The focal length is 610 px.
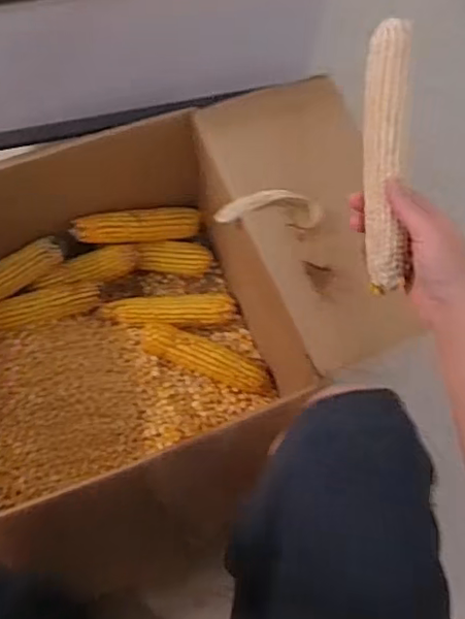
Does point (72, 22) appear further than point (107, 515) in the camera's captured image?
Yes

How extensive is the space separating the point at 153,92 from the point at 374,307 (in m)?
0.552

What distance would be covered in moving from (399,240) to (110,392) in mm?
544

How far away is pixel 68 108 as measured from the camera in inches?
37.67

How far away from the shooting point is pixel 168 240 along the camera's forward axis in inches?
38.35

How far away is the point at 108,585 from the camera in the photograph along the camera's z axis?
722 mm

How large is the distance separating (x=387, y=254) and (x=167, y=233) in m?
0.538

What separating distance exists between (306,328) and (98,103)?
53.0cm

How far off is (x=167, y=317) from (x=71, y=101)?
0.371 metres

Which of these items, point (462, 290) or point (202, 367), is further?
point (202, 367)

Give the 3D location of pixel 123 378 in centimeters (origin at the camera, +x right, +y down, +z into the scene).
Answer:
(-16.5, 10.4, 91.1)

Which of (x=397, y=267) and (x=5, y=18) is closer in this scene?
(x=397, y=267)

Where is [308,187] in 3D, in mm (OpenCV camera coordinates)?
(97, -155, 778)

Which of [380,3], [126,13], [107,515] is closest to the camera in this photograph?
[107,515]

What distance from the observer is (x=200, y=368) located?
0.936 m

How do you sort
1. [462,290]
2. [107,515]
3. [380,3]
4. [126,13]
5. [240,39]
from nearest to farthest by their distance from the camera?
[462,290], [107,515], [126,13], [240,39], [380,3]

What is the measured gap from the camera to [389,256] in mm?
502

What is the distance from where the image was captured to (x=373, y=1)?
4.540 feet

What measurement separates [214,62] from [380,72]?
0.612 meters

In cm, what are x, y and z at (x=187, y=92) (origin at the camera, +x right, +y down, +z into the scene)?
(-7.9, -37.4, 105.4)

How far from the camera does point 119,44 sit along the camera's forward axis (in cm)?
95.1

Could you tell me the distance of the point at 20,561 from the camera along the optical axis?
634mm

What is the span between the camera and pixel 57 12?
2.835ft
